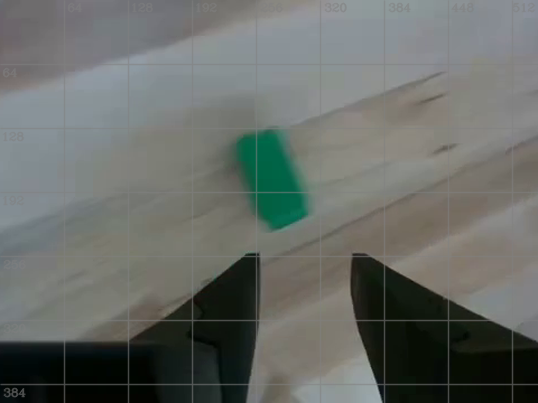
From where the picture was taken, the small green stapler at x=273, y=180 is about 14.0 cm away.
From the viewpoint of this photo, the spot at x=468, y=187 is 19.4 cm away.
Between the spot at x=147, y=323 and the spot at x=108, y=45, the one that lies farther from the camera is the spot at x=147, y=323.
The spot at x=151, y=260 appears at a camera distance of 15.1 cm.
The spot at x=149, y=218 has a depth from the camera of 14.7 cm.
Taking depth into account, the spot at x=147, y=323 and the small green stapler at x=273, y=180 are 8.4 cm apart.
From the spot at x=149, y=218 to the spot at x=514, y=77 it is 19.3 cm.
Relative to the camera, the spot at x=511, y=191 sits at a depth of 20.4 cm.
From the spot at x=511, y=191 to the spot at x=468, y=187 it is 3.3 cm.
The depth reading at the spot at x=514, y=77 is 18.5 cm.
